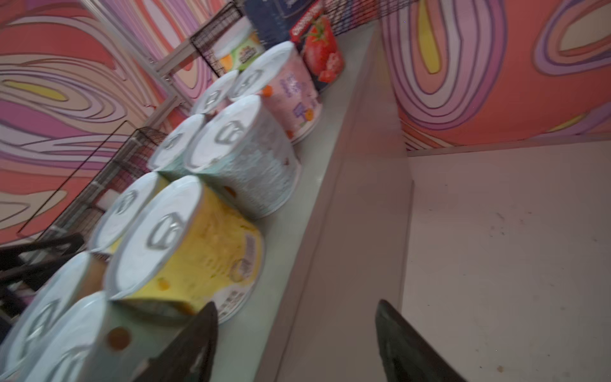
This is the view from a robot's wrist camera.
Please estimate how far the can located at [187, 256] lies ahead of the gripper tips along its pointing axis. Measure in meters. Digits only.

0.023

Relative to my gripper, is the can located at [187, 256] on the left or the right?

left

